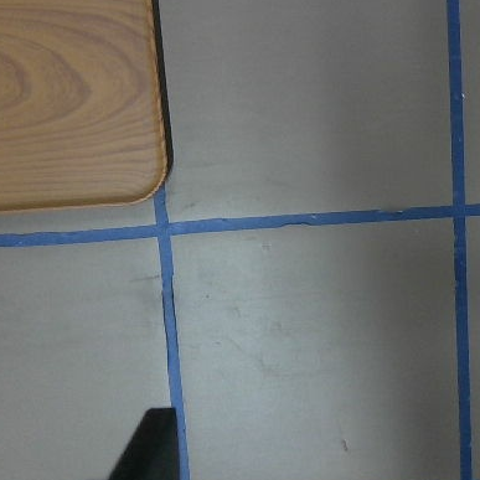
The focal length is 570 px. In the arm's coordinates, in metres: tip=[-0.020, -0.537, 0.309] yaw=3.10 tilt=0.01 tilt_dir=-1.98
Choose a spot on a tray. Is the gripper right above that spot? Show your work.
Tray: at (32, 92)
Going straight down, the gripper lands at: (319, 246)
Offset right in the image ≈ -0.224 m
Offset up in the image ≈ 0.126 m
Image right, in the arm's axes = (cos(yaw), sin(yaw)) = (cos(3.10), sin(3.10)) = (-0.999, 0.042)
Image up, in the arm's axes = (-sin(yaw), cos(yaw)) = (-0.042, -0.999)
Move = offset right * image right + offset up * image up = -0.224 * (-0.999, 0.042) + 0.126 * (-0.042, -0.999) = (0.218, -0.135) m
Target = tip + move = (-0.020, -0.537) + (0.218, -0.135) = (0.198, -0.672) m
Distance to move = sqrt(0.218^2 + (-0.135)^2) = 0.256 m
Lined up (within 0.02 m)? 0.256 >= 0.02, so no
